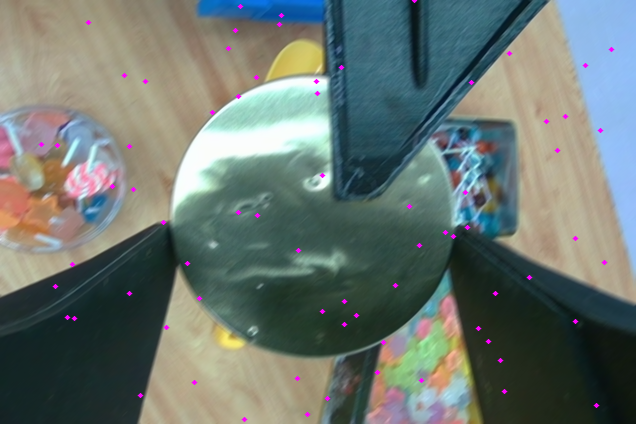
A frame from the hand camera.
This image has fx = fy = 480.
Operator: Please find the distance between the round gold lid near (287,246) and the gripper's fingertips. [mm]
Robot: 16 mm
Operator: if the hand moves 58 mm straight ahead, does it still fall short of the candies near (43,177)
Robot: yes
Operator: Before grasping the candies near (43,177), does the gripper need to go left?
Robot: yes
